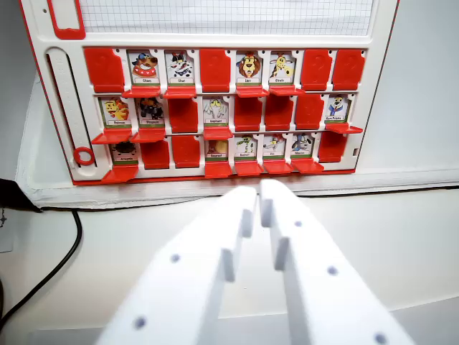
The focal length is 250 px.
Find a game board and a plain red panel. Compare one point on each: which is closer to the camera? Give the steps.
Game board: at (214, 172), depth ≈ 25.8 cm
Plain red panel: at (214, 70), depth ≈ 22.8 cm
Compare the depths: 22.8 < 25.8
Answer: plain red panel
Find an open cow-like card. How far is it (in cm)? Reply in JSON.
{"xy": [180, 66], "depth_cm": 22.9}
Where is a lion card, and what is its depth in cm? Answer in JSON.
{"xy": [248, 67], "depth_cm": 23.5}
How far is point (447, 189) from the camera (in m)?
0.32
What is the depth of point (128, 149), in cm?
25.9
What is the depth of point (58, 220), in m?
0.27
